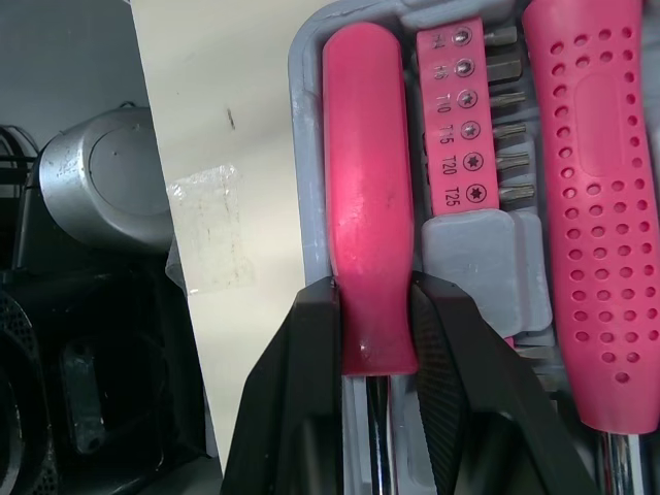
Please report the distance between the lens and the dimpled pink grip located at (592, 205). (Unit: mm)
88 mm

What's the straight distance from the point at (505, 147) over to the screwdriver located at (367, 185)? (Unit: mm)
38 mm

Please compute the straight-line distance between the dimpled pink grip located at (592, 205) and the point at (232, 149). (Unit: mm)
110 mm

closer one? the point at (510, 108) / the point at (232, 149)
The point at (510, 108)

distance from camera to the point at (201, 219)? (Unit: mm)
147 mm

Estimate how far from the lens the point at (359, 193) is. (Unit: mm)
91 mm

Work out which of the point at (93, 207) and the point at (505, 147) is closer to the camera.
The point at (505, 147)

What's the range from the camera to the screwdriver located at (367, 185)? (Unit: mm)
91 mm

